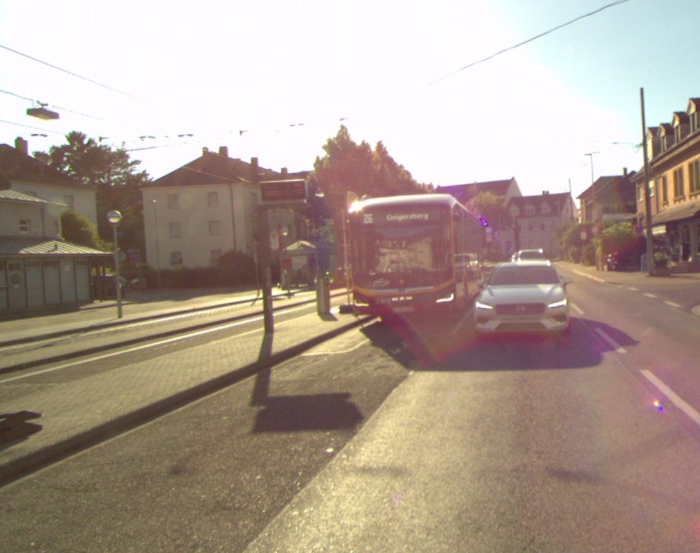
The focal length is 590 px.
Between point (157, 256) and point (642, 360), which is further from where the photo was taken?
point (157, 256)

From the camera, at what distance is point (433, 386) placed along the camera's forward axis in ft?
25.6

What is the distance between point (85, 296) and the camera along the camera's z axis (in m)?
36.6

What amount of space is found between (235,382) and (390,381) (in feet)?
7.26

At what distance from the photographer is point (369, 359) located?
1058cm

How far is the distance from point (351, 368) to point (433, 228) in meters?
5.39

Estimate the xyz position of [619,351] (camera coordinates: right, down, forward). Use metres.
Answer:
(4.57, 1.30, 9.20)

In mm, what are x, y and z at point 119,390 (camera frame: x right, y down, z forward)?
(-2872, 1520, 9256)

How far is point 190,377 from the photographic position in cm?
965

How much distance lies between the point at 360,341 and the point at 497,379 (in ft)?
18.1

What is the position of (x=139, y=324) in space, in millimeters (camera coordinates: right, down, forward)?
(-6339, 1553, 22143)

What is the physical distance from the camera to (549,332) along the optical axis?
413 inches

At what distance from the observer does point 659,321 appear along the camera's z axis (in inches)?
488

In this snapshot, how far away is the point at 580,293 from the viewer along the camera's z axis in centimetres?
2097

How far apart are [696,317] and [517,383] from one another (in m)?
8.37

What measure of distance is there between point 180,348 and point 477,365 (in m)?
7.67

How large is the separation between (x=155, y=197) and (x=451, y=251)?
2246 inches

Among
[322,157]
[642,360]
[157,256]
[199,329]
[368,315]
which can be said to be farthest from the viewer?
[157,256]

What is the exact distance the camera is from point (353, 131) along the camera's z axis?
59931mm

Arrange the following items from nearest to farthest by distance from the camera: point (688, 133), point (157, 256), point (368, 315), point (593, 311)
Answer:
1. point (368, 315)
2. point (593, 311)
3. point (688, 133)
4. point (157, 256)

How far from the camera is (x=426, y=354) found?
10.5 metres

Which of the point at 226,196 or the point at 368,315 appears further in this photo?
the point at 226,196

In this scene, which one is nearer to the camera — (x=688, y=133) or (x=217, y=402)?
(x=217, y=402)
